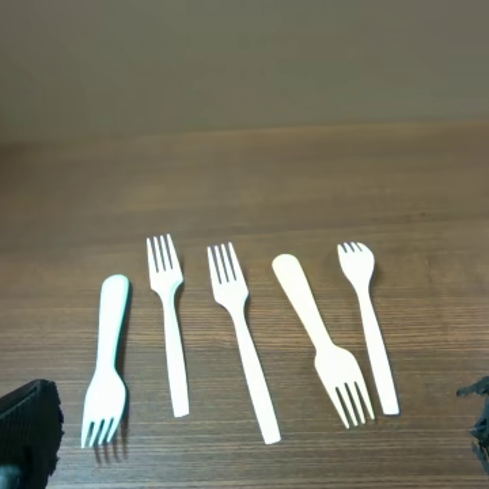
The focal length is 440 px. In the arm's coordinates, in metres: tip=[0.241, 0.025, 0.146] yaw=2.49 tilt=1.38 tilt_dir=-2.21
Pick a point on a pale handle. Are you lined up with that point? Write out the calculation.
Pale handle: at (287, 265)
Where the gripper would land if lowered vertically: below the image
Offset right in the image ≈ 0.000 m
Offset up in the image ≈ 0.230 m
Image right, in the arm's axes = (cos(yaw), sin(yaw)) = (cos(2.49), sin(2.49)) = (-0.795, 0.606)
Image up, in the arm's axes = (-sin(yaw), cos(yaw)) = (-0.606, -0.795)
Move = offset right × image right + offset up × image up = 0.000 × (-0.795, 0.606) + 0.230 × (-0.606, -0.795) = (-0.139, -0.183) m
New position = tip + move = (0.241, 0.025) + (-0.139, -0.183) = (0.102, -0.158) m
Distance to move = √((-0.139)² + (-0.183)²) = 0.230 m
Lined up (within 0.02 m)? 0.230 ≥ 0.02, so no
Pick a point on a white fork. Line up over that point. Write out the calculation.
White fork: at (166, 273)
Where the gripper would land if lowered vertically: below the image
Offset right in the image ≈ -0.104 m
Offset up in the image ≈ 0.229 m
Image right, in the arm's axes = (cos(yaw), sin(yaw)) = (cos(2.49), sin(2.49)) = (-0.795, 0.606)
Image up, in the arm's axes = (-sin(yaw), cos(yaw)) = (-0.606, -0.795)
Move = offset right × image right + offset up × image up = -0.104 × (-0.795, 0.606) + 0.229 × (-0.606, -0.795) = (-0.056, -0.245) m
New position = tip + move = (0.241, 0.025) + (-0.056, -0.245) = (0.185, -0.220) m
Distance to move = √((-0.056)² + (-0.245)²) = 0.251 m
Already lined up (within 0.02 m)? 0.251 ≥ 0.02, so no
